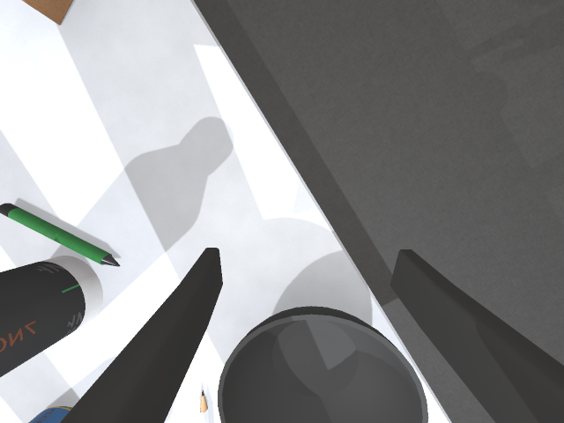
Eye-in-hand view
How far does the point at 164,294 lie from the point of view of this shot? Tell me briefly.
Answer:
It's roughly 17.5 centimeters from the lens.
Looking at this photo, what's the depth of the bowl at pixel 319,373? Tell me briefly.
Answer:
Depth: 16.4 centimeters.
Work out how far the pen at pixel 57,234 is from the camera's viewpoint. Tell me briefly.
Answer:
Depth: 16.9 centimeters.
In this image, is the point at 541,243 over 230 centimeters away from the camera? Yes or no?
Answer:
No
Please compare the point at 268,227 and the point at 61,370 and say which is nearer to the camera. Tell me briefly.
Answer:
The point at 268,227, I think.
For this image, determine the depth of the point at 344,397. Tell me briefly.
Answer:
Depth: 16.0 centimeters.
